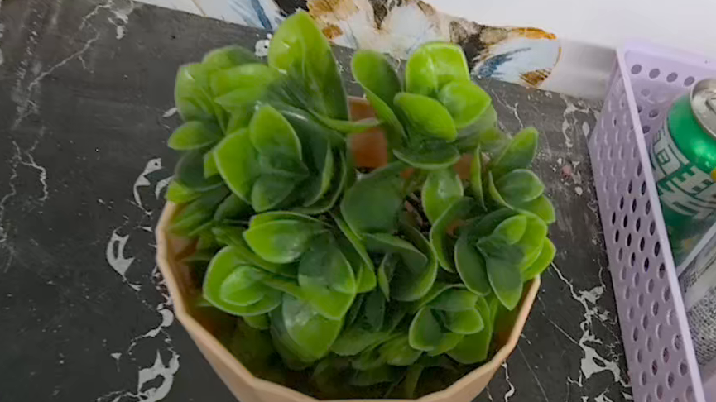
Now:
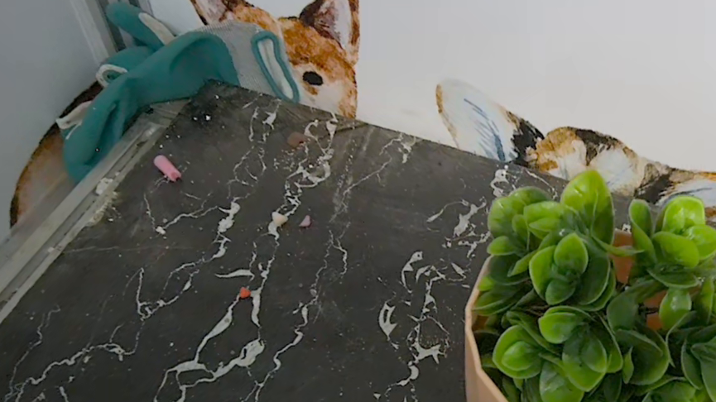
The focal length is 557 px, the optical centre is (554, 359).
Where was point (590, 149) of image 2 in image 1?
[377, 6]
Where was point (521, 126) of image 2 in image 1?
out of view
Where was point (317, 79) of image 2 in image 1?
out of view
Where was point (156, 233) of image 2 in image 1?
out of view
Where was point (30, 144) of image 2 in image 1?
out of view
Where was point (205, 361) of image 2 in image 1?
out of view
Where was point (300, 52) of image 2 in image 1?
out of view
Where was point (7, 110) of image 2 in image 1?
out of view
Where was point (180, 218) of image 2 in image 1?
out of view
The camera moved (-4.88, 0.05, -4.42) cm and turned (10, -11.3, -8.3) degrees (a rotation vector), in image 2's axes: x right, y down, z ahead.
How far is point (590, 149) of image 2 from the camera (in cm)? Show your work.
Match in image 1: (377, 6)
Lens distortion: small, but non-square pixels can throw off triangulation
Estimated depth ≈ 52.0 cm
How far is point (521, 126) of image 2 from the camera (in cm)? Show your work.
Match in image 1: out of view, so can't triangulate
Estimated depth ≈ 51.2 cm
